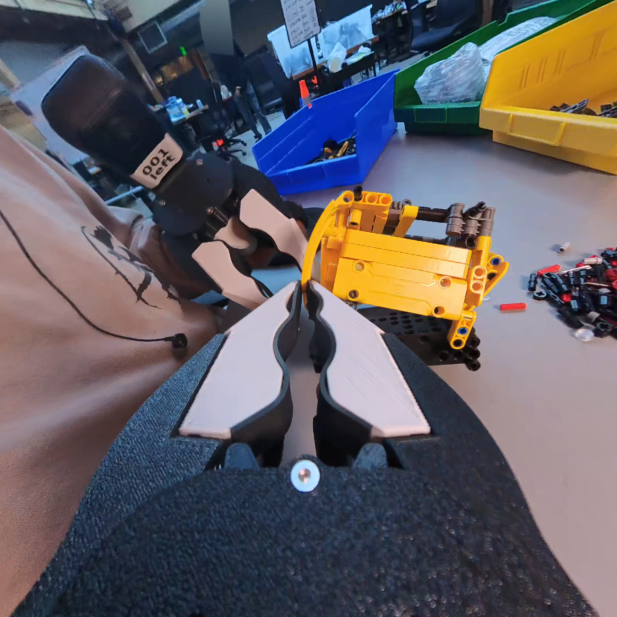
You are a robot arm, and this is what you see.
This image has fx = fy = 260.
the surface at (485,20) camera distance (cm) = 273.0
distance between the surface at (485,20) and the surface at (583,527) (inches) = 174.7
